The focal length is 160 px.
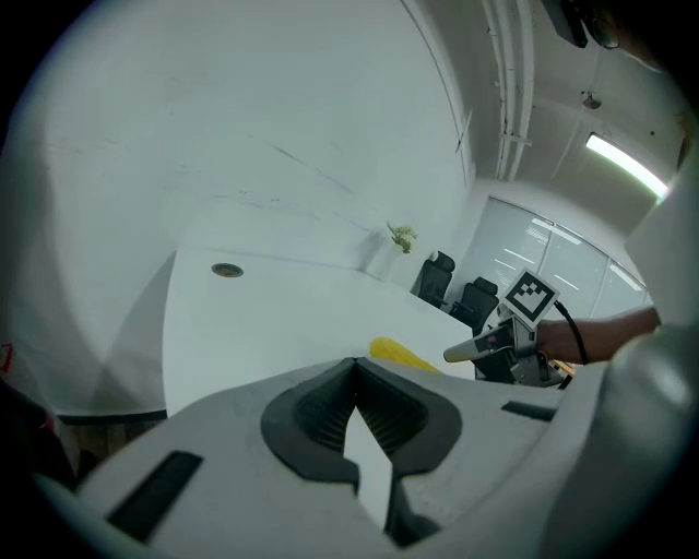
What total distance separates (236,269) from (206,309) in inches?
6.75

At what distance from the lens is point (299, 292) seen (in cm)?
37.6

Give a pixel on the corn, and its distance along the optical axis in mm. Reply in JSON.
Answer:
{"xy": [403, 353], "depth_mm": 216}

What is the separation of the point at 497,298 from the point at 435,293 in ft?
3.314

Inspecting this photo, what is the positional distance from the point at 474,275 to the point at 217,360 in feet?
9.771

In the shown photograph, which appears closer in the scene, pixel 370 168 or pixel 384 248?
pixel 370 168

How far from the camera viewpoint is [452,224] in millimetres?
1982

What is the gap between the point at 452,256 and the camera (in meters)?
2.398

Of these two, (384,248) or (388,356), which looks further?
(384,248)

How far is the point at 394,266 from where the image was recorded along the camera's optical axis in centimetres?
87.2

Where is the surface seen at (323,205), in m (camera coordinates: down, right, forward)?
(-0.267, -0.102, 0.565)

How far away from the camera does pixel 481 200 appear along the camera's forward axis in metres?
2.129

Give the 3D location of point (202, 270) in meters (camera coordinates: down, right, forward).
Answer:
(-0.019, -0.307, 0.272)

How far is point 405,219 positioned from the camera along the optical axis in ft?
3.383

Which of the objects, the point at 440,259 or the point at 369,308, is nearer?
the point at 369,308

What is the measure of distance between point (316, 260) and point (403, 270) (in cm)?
93.1

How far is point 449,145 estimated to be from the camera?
103.5cm

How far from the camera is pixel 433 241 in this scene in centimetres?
164.7

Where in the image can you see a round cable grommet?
[227, 270]
